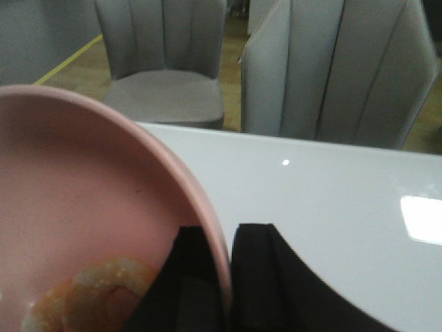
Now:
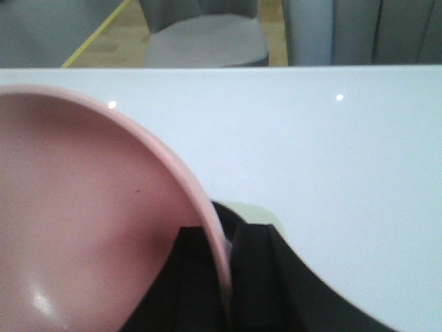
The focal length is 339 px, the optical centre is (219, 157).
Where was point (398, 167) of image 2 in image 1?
[333, 235]
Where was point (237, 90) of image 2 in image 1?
[193, 146]
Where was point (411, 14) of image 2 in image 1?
[351, 96]
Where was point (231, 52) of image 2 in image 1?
[189, 107]
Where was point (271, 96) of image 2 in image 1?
[224, 156]
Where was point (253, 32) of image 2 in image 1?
[212, 91]
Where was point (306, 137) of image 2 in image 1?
[254, 198]
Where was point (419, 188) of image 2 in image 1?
[351, 257]
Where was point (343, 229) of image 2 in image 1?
hidden
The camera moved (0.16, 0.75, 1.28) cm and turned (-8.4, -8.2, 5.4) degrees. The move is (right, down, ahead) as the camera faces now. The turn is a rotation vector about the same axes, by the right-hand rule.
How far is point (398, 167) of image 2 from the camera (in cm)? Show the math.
Match in image 1: (333, 235)
Lens distortion: small
With the camera's turn undone = (333, 235) rotated by (8.4, 8.2, -5.4) degrees = (392, 173)
Disparity in x = 392 - 398 = -6 px, too small to triangulate
Depth ≈ 40.5 cm
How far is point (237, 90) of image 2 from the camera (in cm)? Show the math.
Match in image 1: (193, 146)
Lens distortion: small
With the camera's turn undone = (193, 146) rotated by (8.4, 8.2, -5.4) degrees = (238, 96)
Disparity in y = 96 - 90 = 6 px, too small to triangulate
Depth ≈ 54.7 cm
